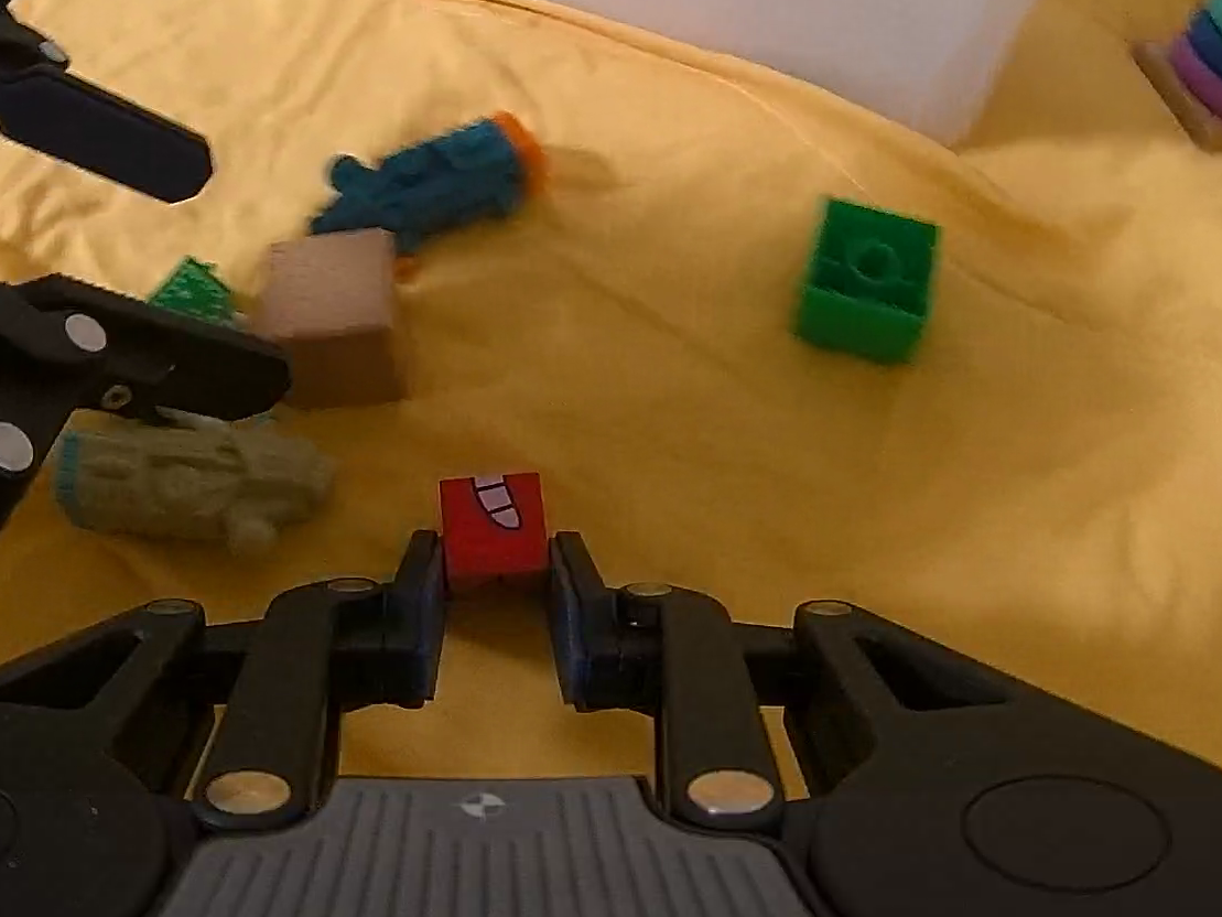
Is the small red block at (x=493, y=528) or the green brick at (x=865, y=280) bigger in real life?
the green brick
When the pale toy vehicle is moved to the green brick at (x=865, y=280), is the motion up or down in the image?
up
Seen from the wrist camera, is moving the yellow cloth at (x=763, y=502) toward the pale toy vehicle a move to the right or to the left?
left
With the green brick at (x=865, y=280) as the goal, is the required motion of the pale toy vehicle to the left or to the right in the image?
right
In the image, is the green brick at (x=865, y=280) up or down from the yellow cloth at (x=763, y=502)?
up
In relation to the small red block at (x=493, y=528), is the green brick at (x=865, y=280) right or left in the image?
right
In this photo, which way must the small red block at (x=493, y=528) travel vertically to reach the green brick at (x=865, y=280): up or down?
up
